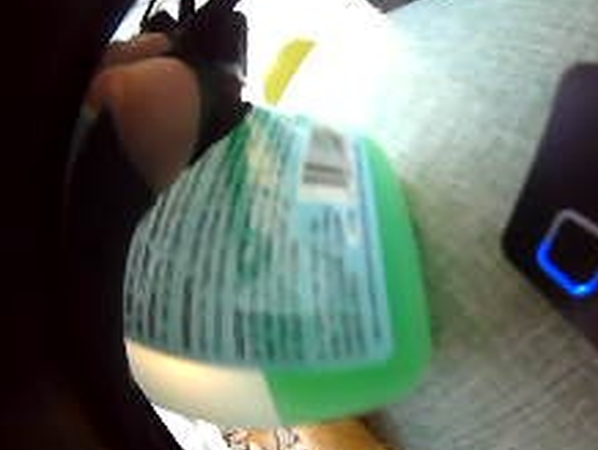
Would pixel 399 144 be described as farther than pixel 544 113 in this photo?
Yes

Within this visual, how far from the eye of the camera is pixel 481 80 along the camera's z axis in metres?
0.05

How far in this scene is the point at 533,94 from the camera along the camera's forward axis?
3.3 centimetres

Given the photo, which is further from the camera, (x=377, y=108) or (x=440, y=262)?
(x=377, y=108)

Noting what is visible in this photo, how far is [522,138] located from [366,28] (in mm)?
221

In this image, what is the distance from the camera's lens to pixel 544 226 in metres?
0.02

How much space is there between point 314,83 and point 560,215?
0.31 m

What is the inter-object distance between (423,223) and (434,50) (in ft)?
0.30

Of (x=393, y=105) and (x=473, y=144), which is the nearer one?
(x=473, y=144)

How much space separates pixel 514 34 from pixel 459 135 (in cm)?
5.6

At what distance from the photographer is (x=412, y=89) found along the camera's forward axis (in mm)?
88

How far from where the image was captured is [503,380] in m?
0.04

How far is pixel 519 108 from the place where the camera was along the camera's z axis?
0.126 ft

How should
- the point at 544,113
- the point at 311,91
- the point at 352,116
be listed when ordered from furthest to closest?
the point at 311,91 > the point at 352,116 > the point at 544,113

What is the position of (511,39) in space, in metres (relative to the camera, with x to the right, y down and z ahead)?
(0.070, -0.077, 0.038)

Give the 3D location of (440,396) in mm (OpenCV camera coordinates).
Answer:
(42, 67, 58)

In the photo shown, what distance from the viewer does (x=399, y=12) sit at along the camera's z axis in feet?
0.40

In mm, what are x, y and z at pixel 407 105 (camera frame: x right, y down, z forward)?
(47, -59, 90)

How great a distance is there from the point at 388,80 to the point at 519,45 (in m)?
0.08

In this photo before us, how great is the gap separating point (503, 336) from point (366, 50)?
216mm

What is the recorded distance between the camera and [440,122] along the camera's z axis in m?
0.07

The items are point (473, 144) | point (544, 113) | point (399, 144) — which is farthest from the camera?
point (399, 144)

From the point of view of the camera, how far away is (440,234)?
66mm
